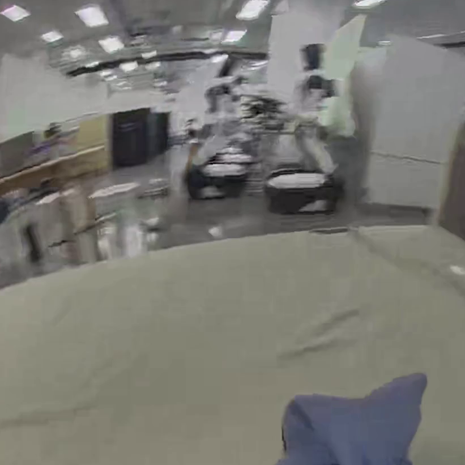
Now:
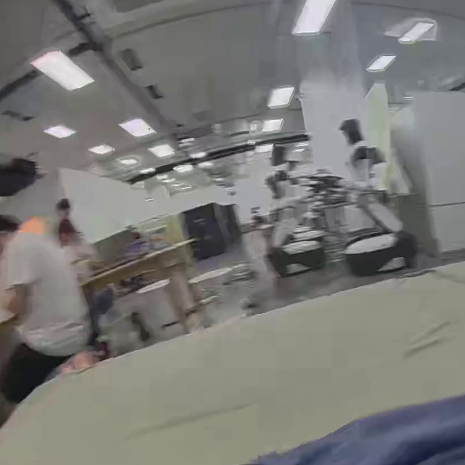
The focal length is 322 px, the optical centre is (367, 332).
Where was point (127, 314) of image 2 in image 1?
[20, 227]
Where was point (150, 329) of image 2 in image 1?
[40, 248]
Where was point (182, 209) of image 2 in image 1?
[114, 110]
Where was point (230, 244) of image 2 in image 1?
[154, 155]
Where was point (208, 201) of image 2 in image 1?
[143, 105]
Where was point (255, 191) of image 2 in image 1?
[195, 101]
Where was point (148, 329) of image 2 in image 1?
[38, 247]
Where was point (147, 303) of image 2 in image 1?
[42, 216]
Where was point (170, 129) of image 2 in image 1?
[127, 23]
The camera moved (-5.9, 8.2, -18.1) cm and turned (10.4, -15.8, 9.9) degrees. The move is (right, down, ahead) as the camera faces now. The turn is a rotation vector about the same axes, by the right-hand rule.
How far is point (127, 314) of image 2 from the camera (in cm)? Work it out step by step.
In image 1: (20, 227)
Lens distortion: too large to triangulate
Estimated depth ≈ 238.5 cm
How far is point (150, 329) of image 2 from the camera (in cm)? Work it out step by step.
In image 1: (40, 248)
Lens distortion: too large to triangulate
Estimated depth ≈ 249.7 cm
